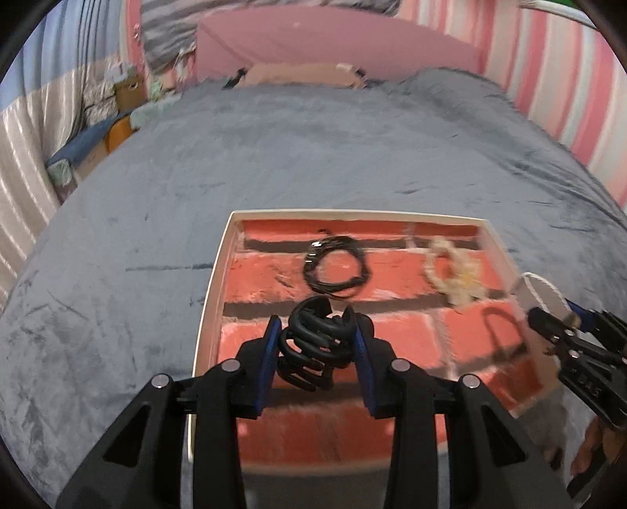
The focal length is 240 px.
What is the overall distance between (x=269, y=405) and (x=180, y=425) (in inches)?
4.74

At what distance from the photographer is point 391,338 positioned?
7.81 inches

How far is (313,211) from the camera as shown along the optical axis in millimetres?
259

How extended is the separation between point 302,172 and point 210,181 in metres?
0.151

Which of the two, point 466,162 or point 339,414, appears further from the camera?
point 466,162

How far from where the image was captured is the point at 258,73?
3.508 ft

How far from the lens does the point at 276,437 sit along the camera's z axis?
0.140 meters

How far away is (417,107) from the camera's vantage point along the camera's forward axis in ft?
2.747

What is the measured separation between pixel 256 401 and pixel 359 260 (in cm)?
20.2

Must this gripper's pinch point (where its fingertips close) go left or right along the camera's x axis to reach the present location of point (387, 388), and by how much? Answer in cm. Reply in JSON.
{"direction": "right", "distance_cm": 2.3}

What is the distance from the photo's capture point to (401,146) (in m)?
0.483

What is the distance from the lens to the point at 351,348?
10.1 centimetres

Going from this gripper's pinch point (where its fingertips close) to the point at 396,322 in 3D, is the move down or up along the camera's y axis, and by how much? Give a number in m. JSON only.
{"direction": "down", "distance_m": 0.026}

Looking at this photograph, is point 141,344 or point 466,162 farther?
point 466,162

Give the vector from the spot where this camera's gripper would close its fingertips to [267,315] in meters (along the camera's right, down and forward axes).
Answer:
(-0.041, 0.018, 0.078)

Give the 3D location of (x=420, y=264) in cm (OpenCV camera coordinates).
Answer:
(12.1, 0.9, 25.6)

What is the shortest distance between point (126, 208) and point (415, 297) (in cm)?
43.8

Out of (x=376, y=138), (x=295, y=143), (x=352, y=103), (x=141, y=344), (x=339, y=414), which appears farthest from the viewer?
(x=352, y=103)

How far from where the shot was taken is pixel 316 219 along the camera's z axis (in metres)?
0.263

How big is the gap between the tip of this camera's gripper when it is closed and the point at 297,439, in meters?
0.101

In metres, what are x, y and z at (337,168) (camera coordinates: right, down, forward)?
(0.038, -0.150, 0.389)

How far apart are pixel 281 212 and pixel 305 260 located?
2.38 inches

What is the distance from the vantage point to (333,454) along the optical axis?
0.433 feet

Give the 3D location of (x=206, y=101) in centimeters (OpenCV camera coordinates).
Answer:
(-43.1, -62.1, 74.4)

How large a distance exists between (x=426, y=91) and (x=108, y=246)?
1.445 m

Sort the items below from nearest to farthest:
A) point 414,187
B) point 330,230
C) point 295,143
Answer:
point 330,230, point 414,187, point 295,143

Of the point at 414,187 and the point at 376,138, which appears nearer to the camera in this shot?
the point at 414,187
